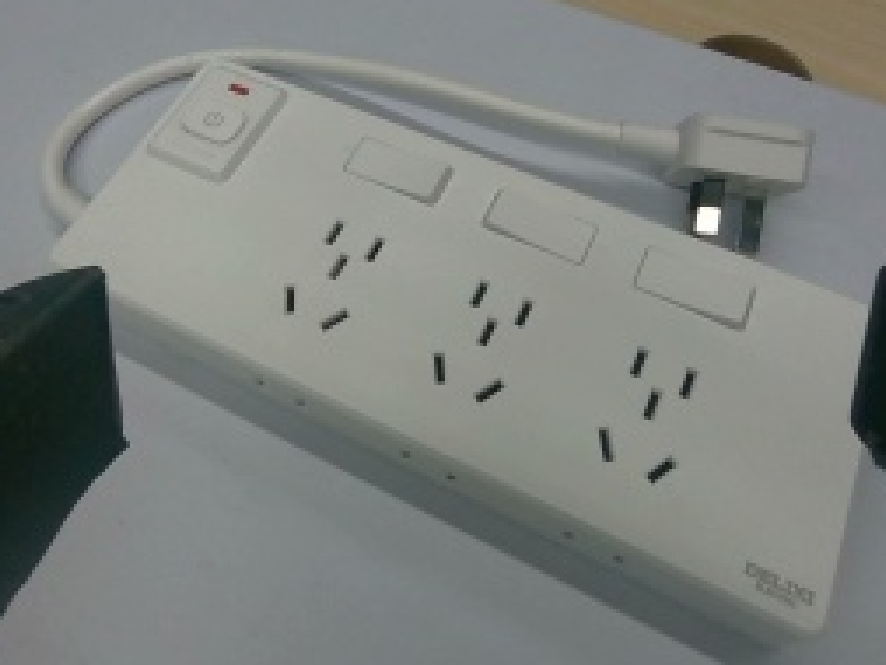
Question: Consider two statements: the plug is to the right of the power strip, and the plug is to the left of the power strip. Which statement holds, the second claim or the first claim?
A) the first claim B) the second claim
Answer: A

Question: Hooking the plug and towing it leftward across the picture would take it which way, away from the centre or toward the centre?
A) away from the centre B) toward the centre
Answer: B

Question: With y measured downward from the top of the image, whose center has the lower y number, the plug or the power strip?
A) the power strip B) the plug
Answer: B

